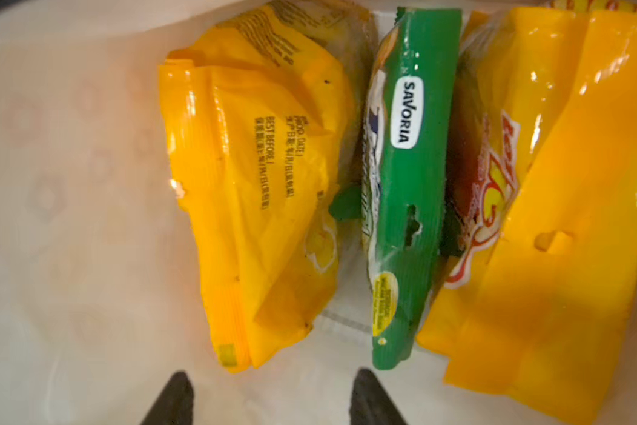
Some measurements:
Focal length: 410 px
The correct sideways move for the gripper to avoid the green SAVORIA packet at (404, 188) is to the left.
The side of the image the green SAVORIA packet at (404, 188) must move toward to reach the orange-yellow packet at (260, 188) is the left.
